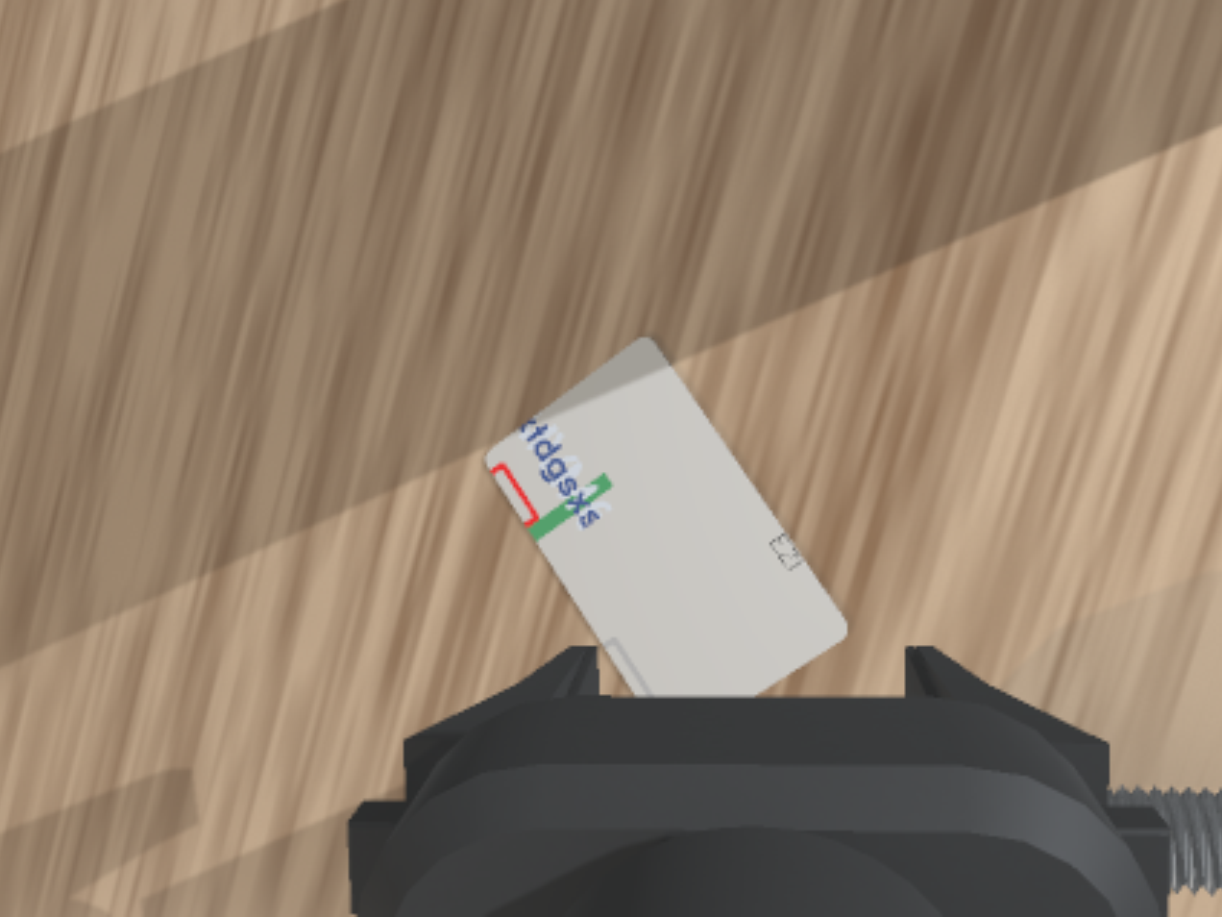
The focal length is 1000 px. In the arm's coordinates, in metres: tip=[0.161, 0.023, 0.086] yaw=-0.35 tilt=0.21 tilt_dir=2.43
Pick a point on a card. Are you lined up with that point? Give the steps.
Card: at (664, 534)
Spot straight below the gripper: (804, 597)
Error right in the image ≈ -0.034 m
Error up in the image ≈ 0.014 m
Image right, in the arm's axes = (cos(yaw), sin(yaw)) = (cos(-0.35), sin(-0.35)) = (0.939, -0.343)
Image up, in the arm's axes = (-sin(yaw), cos(yaw)) = (0.343, 0.939)
Move = error right × image right + error up × image up = -0.034 × (0.939, -0.343) + 0.014 × (0.343, 0.939) = (-0.027, 0.025) m
Target = tip + move = (0.161, 0.023) + (-0.027, 0.025) = (0.134, 0.048) m
Distance to move = √((-0.027)² + 0.025²) = 0.037 m
Lined up (within 0.02 m)? 0.037 ≥ 0.02, so no
